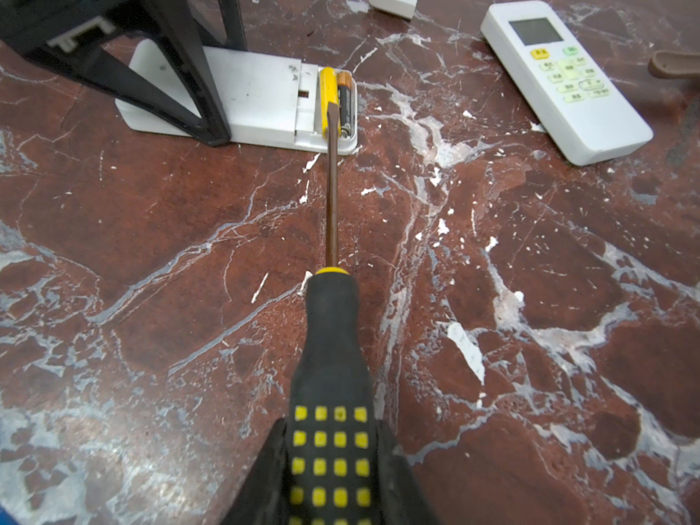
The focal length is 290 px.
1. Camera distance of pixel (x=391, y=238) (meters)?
Roughly 0.16 meters.
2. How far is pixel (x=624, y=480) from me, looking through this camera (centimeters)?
Roughly 14 centimeters.
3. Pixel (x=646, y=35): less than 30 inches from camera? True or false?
True.
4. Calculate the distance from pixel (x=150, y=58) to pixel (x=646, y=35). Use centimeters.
Roughly 39 centimeters.
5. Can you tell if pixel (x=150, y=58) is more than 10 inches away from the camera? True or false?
False.
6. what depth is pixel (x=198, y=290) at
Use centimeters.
Roughly 13 centimeters.
